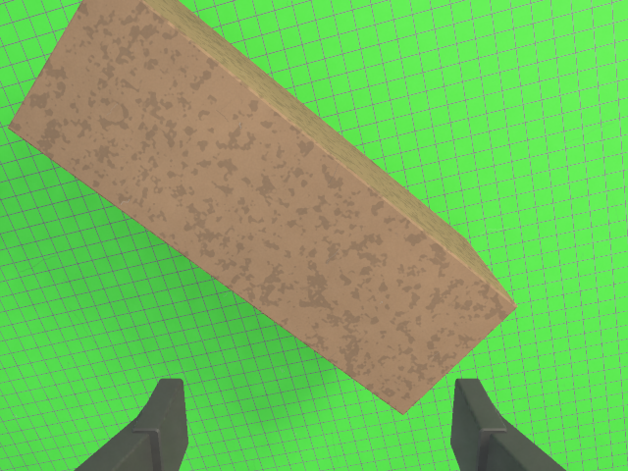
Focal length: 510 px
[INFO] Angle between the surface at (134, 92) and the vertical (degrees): 90
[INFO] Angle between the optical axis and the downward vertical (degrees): 19
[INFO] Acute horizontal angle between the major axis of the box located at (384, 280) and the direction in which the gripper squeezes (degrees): 39
